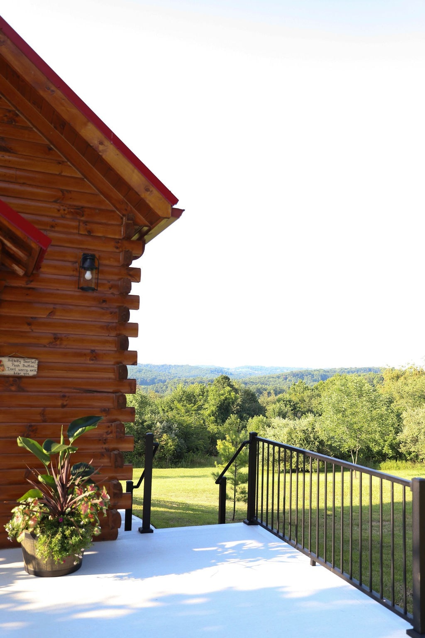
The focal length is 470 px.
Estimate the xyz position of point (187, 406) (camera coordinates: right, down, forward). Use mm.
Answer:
(-1988, 7067, 37438)

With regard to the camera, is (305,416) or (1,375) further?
(305,416)

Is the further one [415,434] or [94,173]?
[415,434]

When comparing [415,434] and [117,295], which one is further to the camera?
[415,434]

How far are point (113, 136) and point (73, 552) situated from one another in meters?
3.55

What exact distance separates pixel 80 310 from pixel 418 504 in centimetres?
328

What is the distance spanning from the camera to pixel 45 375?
434 cm

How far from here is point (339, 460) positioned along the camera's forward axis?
3533 mm

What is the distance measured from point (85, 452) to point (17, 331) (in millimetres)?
1304

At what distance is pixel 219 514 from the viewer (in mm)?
5785

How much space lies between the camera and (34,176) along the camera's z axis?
448cm

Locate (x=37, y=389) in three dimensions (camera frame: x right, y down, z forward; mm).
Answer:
(-1621, 656, 4309)

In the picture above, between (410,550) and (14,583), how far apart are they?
5919 millimetres

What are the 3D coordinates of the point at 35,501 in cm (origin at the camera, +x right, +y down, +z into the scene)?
(-136, 139, 356)

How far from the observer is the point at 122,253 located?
15.5 feet

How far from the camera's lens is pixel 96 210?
15.3ft

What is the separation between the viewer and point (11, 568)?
3648mm

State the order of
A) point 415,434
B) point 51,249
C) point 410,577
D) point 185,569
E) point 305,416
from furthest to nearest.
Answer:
1. point 305,416
2. point 415,434
3. point 410,577
4. point 51,249
5. point 185,569

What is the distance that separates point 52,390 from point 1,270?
1.20 metres

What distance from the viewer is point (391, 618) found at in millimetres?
2949

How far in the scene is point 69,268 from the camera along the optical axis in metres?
4.52

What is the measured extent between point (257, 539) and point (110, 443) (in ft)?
5.51

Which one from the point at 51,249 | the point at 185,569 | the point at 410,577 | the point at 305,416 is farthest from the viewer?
the point at 305,416
